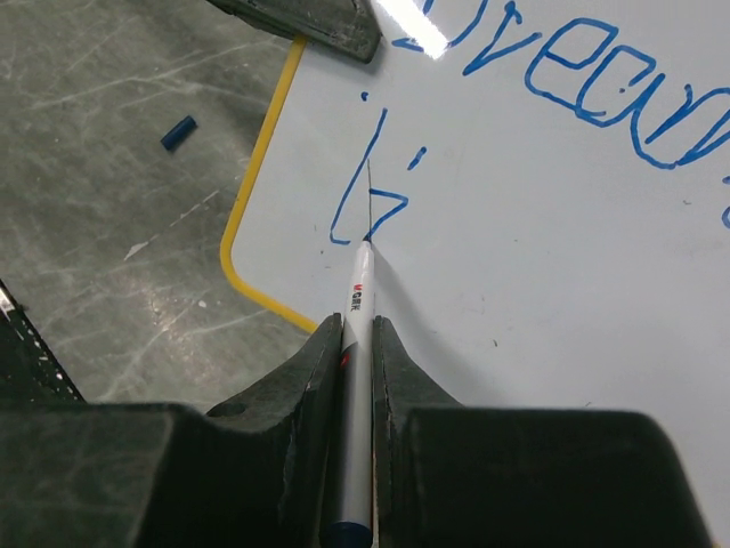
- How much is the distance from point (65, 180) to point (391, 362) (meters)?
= 0.482
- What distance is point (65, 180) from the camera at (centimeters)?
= 44.9
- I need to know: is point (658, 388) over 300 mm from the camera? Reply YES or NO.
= NO
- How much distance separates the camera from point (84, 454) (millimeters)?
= 32
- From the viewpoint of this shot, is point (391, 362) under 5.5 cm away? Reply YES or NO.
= NO
